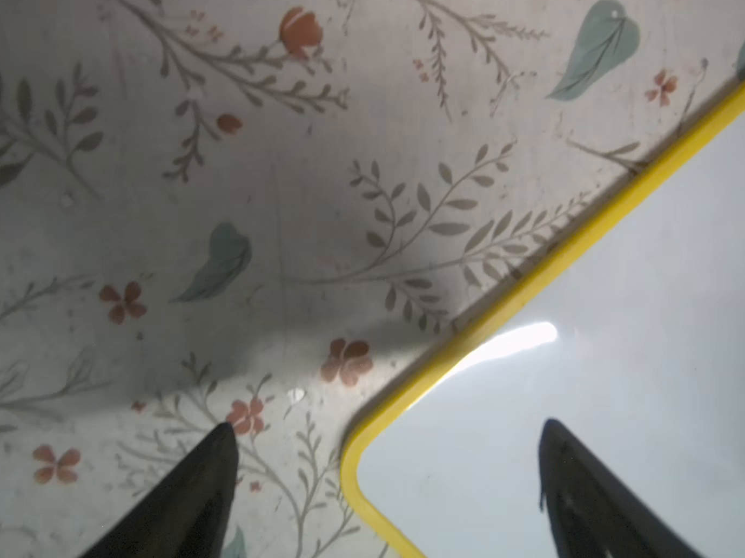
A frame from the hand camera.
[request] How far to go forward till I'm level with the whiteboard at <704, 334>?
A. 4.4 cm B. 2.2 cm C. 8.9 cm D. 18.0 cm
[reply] A
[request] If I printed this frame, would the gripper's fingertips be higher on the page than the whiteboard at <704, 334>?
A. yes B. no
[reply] B
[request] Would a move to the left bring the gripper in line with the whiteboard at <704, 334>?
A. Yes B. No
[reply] B
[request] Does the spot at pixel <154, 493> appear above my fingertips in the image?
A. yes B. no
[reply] B
